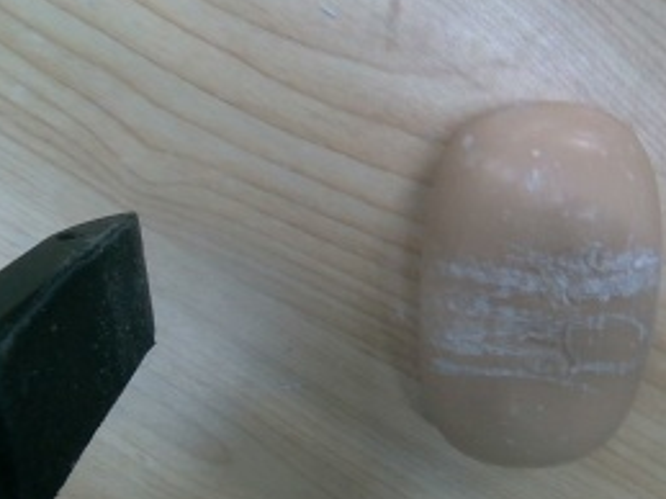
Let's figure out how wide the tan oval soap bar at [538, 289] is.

About 55 mm.

